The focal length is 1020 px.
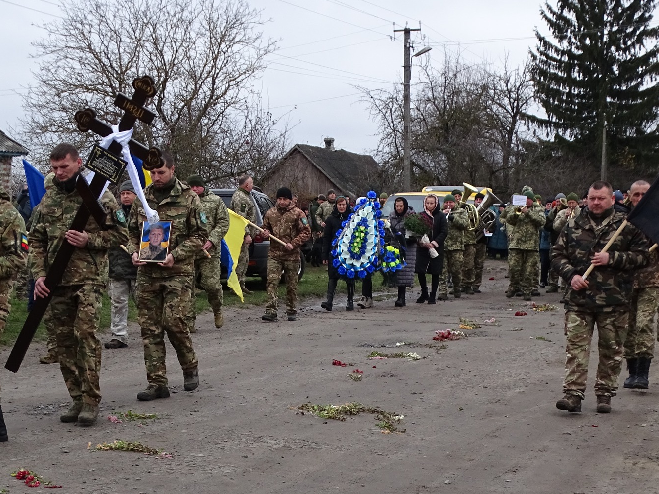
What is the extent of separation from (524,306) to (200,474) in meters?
13.8

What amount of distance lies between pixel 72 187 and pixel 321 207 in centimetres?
1648

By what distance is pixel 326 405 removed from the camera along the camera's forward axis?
9163 millimetres

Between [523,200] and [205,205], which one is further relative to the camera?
[523,200]

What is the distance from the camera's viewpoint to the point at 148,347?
9.13 meters

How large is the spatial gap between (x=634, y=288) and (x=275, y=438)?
16.4 ft

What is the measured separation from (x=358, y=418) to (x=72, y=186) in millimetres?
3080

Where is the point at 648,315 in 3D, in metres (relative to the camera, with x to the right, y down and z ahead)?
(3.37, 0.73, 10.99)

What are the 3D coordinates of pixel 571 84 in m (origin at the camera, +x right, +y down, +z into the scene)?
(12.61, -8.47, 54.69)

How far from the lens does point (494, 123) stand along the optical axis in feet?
173

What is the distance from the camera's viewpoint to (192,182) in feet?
50.2

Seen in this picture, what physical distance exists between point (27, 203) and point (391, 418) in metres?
8.49

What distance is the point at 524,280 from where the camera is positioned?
2129 cm

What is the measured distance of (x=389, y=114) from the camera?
51157 mm

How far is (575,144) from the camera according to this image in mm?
54157

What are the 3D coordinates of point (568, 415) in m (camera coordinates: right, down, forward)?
(2.14, 1.51, 9.22)

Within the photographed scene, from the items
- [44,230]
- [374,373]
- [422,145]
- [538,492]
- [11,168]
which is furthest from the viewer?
[422,145]

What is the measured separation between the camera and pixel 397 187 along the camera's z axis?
47400 mm

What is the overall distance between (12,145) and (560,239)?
26.9 m

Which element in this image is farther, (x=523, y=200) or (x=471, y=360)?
(x=523, y=200)

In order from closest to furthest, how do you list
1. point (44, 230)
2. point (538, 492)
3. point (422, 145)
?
point (538, 492) < point (44, 230) < point (422, 145)

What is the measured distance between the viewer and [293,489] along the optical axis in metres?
6.45

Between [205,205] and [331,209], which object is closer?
[205,205]
